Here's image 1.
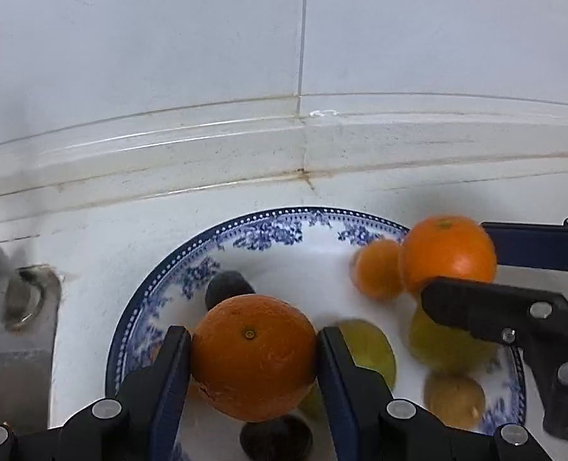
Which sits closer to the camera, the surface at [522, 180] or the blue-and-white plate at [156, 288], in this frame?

the blue-and-white plate at [156, 288]

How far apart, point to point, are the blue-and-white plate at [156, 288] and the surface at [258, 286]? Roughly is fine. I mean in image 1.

approx. 6 cm

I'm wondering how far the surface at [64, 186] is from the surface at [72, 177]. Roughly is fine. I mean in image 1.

approx. 1 cm

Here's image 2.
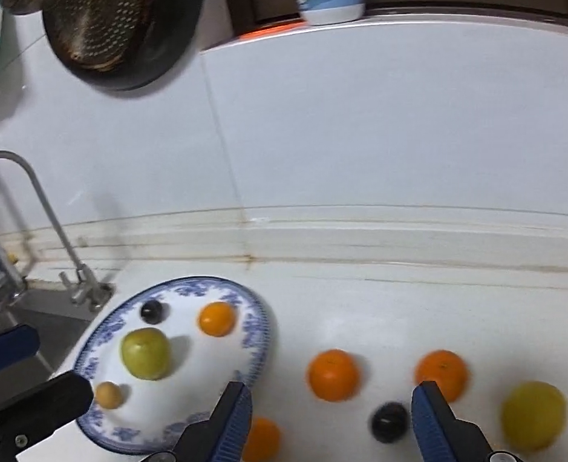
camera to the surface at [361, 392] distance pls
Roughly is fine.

approx. 27 cm

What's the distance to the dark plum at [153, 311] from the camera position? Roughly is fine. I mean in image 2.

approx. 38 cm

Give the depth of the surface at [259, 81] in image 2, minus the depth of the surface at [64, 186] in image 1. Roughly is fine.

9 cm

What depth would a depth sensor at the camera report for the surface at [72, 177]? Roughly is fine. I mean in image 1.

approx. 25 cm

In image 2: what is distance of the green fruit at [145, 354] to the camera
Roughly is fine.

approx. 30 cm

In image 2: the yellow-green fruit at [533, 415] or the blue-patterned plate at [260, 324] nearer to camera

the yellow-green fruit

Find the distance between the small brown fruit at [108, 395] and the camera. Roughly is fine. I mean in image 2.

approx. 29 cm

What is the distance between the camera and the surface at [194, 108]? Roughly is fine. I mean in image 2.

approx. 38 cm

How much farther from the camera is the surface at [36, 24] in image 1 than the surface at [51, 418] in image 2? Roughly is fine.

8 cm

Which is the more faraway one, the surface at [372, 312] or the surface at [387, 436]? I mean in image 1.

the surface at [372, 312]

